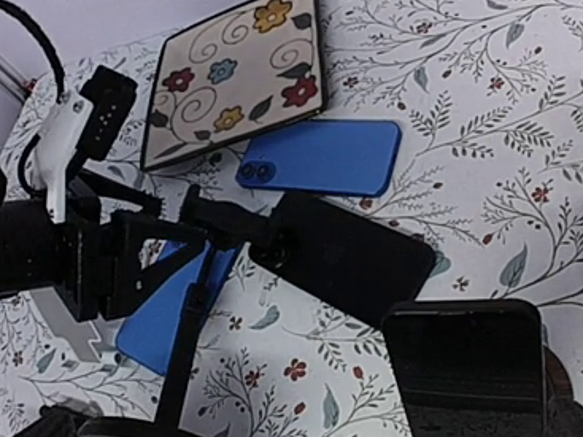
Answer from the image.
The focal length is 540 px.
Query: Which one is closer to the lens, the black phone at <359, 266> or the blue phone at <331, 156>, in this image?
Result: The black phone.
Query: Please check if the black phone at <359, 266>'s width goes beyond 1 inch. Answer yes or no.
Result: Yes.
Query: i need the depth for the floral card
Measure in inches.
Result: 22.5 inches.
